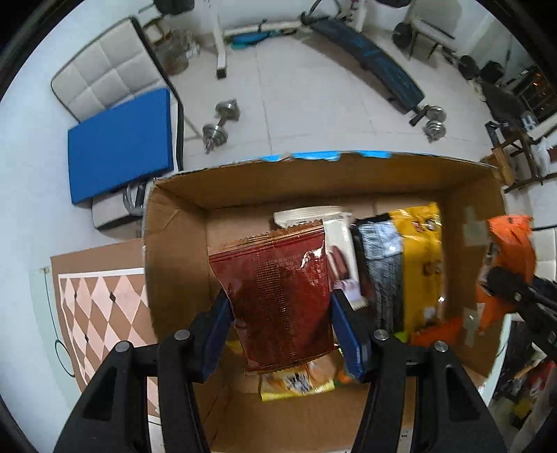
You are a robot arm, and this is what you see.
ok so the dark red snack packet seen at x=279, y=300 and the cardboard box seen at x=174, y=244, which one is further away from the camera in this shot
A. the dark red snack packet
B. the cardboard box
B
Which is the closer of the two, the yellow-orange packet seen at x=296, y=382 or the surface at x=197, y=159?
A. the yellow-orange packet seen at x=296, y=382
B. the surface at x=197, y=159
A
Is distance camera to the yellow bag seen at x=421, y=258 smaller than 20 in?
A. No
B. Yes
B
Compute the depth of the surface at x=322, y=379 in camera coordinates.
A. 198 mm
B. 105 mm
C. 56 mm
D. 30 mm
A
